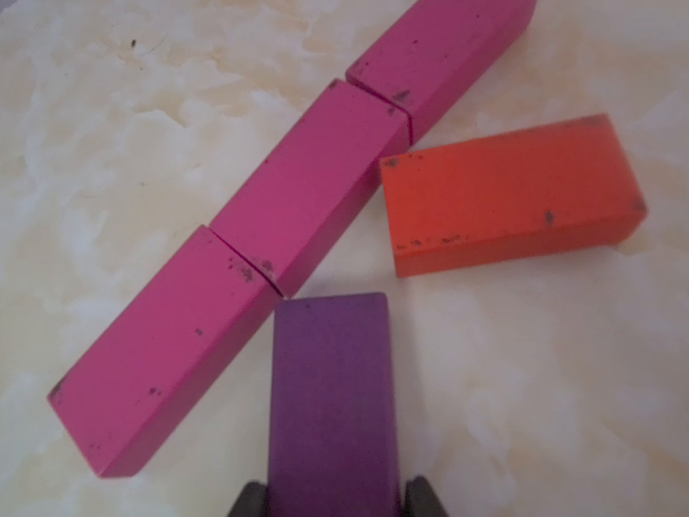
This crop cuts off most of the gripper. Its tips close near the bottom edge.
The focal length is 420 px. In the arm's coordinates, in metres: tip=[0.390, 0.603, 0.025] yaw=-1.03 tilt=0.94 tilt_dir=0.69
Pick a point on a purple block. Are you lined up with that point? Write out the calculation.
Purple block: pixel (330, 410)
Going straight down, the gripper lands at: (332, 505)
Error right in the image ≈ 0.001 m
Error up in the image ≈ 0.018 m
Image right, in the arm's axes = (cos(yaw), sin(yaw)) = (cos(-1.03), sin(-1.03)) = (0.515, -0.857)
Image up, in the arm's axes = (-sin(yaw), cos(yaw)) = (0.857, 0.515)
Move = error right × image right + error up × image up = 0.001 × (0.515, -0.857) + 0.018 × (0.857, 0.515) = (0.016, 0.008) m
Goal = tip + move = (0.390, 0.603) + (0.016, 0.008) = (0.406, 0.611) m
Length of the move = √(0.016² + 0.008²) = 0.018 m
Lined up (within 0.02 m)? 0.018 < 0.02, so yes
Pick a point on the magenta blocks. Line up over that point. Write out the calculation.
Magenta blocks: pixel (292, 200)
Going straight down, the gripper lands at: (332, 505)
Error right in the image ≈ -0.011 m
Error up in the image ≈ 0.072 m
Image right, in the arm's axes = (cos(yaw), sin(yaw)) = (cos(-1.03), sin(-1.03)) = (0.515, -0.857)
Image up, in the arm's axes = (-sin(yaw), cos(yaw)) = (0.857, 0.515)
Move = error right × image right + error up × image up = -0.011 × (0.515, -0.857) + 0.072 × (0.857, 0.515) = (0.056, 0.047) m
Goal = tip + move = (0.390, 0.603) + (0.056, 0.047) = (0.446, 0.650) m
Length of the move = √(0.056² + 0.047²) = 0.073 m
Lined up before moving (within 0.02 m)? 0.073 ≥ 0.02, so no
